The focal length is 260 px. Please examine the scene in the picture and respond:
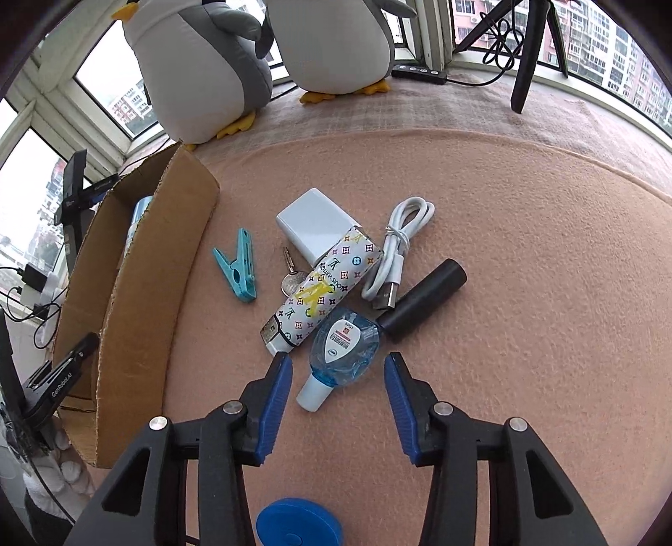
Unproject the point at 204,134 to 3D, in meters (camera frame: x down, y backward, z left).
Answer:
(-0.208, -0.262, 0.175)

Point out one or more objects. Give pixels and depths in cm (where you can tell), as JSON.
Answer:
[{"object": "small blue sanitizer bottle", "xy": [342, 353], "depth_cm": 12.0}, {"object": "teal clothespin", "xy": [240, 266], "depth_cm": 16.2}, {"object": "key", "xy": [291, 276], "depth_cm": 15.8}, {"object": "white charger", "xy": [312, 227], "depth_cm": 14.5}, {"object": "white cable", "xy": [396, 248]}, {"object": "tripod leg", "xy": [527, 62]}]

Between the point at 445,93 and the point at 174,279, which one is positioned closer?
the point at 174,279

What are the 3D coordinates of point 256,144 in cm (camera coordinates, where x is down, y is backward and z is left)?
(-16.0, -23.9, 8.7)

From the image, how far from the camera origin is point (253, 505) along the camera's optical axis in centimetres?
11.5

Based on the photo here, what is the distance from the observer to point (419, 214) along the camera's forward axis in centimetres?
13.9

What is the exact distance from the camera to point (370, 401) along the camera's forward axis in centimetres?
12.5

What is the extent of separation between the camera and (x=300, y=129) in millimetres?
228

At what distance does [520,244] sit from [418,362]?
0.320 ft

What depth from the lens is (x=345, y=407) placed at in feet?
0.41

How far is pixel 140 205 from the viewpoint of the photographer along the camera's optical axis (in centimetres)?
19.0

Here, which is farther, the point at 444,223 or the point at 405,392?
the point at 444,223

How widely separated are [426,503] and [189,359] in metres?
0.18

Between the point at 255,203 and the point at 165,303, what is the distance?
0.11 m

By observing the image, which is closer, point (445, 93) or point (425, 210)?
point (425, 210)

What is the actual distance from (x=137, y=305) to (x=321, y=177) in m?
0.16

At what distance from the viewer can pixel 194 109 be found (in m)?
0.23

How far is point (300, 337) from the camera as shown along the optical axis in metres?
0.14
